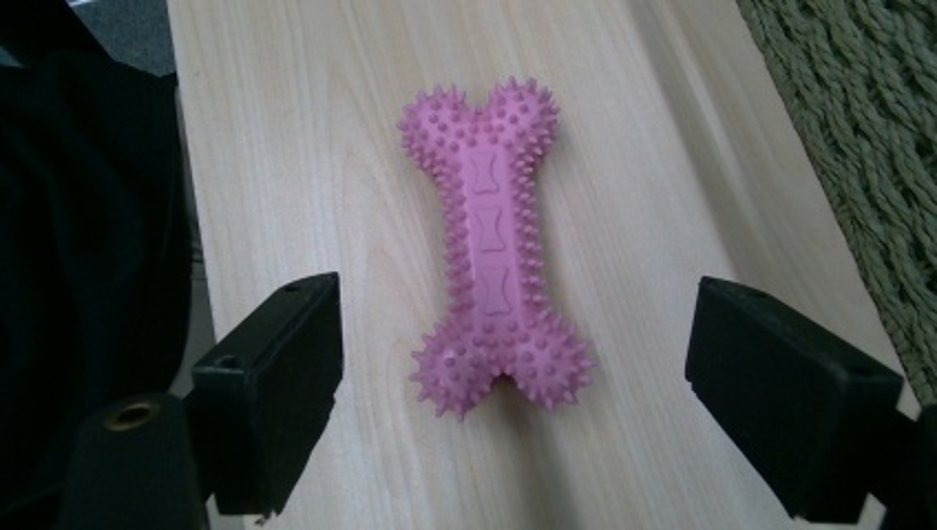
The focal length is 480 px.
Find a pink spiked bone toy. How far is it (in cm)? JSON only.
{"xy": [502, 336], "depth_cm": 15.1}
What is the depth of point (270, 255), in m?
0.19
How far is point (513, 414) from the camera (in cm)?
17.2
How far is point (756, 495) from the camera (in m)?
0.16
